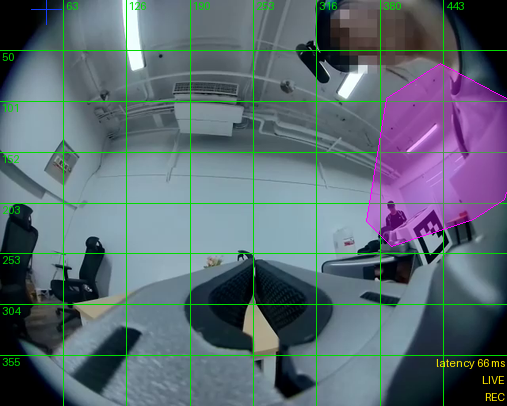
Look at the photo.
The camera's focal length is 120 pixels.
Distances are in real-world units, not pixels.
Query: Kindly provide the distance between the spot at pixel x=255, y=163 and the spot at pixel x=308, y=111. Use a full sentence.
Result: distance from the spot at pixel x=255, y=163 to the spot at pixel x=308, y=111 is roughly 1.78 metres
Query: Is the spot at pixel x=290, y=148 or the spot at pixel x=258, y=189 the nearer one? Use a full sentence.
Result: The nearer to the camera, of the spot at pixel x=290, y=148 and the spot at pixel x=258, y=189, is the spot at pixel x=258, y=189.
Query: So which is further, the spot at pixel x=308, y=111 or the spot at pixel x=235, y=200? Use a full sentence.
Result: As for the spot at pixel x=308, y=111 and the spot at pixel x=235, y=200, the farther away is the spot at pixel x=308, y=111.
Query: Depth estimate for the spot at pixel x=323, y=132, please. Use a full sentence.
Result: The camera's distance to the spot at pixel x=323, y=132 comes out to 1.69 metres.
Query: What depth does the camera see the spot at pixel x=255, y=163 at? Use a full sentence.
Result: The estimated depth of the spot at pixel x=255, y=163 from the camera is 1.89 metres.
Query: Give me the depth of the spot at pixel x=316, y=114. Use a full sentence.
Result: The spot at pixel x=316, y=114 sits 2.14 metres from the camera.
